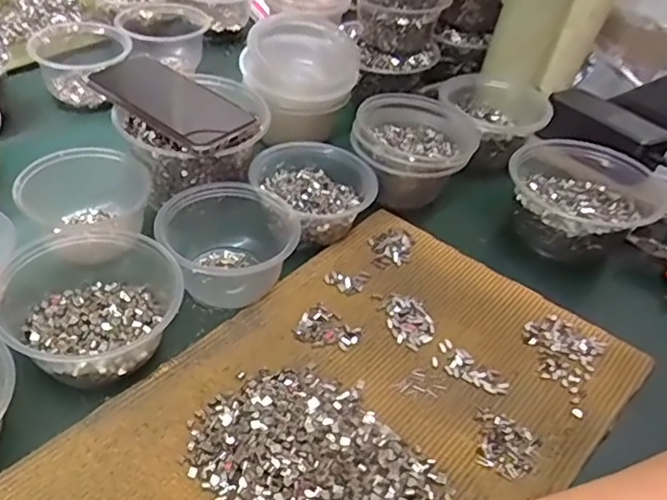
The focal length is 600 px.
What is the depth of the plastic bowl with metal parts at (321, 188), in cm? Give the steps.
Opposite edges: (271, 147), (344, 236)
Real size ≈ 10.9 cm
Apparent size = √((344 − 271)² + (236 − 147)²) = 115 px
Depth = focal length × real size ÷ apparent size = 600 × 10.9 ÷ 115 = 56.9 cm
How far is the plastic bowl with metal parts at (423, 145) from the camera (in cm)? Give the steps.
Opposite edges: (350, 142), (480, 142)
Real size ≈ 13.0 cm
Apparent size = 480 − 350 = 130 px
Depth = focal length × real size ÷ apparent size = 600 × 13.0 ÷ 130 = 60.0 cm
